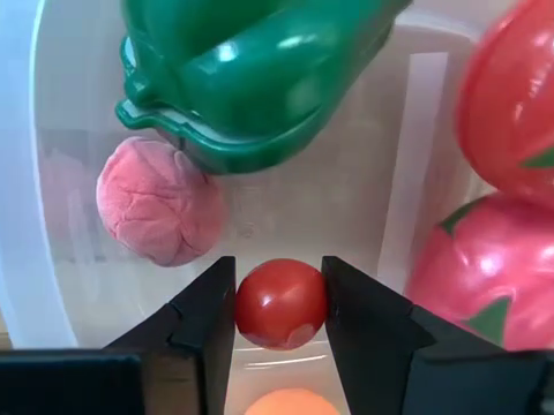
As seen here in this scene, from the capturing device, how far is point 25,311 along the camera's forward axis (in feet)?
0.324

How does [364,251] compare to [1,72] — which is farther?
[364,251]

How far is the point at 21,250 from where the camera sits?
0.293ft

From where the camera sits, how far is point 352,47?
6.4 centimetres

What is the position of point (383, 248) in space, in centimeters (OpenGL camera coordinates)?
(3.4, -1.3, -12.2)

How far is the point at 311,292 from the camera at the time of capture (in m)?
0.089

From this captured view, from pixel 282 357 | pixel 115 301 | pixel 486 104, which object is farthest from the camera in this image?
pixel 282 357

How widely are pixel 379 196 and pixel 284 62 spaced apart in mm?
63

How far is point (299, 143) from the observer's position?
68 millimetres

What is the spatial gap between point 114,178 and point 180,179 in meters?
0.014

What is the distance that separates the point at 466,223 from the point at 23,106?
0.111 metres

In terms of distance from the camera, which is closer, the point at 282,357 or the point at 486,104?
the point at 486,104

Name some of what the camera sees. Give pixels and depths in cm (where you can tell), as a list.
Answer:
- pink ball (159,202): 7.4 cm
- green pepper (248,69): 5.9 cm
- clear tub (6,208)
- small red tomato (281,304): 8.6 cm

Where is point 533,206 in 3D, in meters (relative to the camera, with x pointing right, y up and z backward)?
(0.064, 0.000, -0.098)

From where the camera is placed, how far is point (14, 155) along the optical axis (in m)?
0.080

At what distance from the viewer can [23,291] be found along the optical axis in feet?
0.311

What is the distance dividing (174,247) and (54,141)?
0.037 metres

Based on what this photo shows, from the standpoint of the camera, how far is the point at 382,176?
109 mm
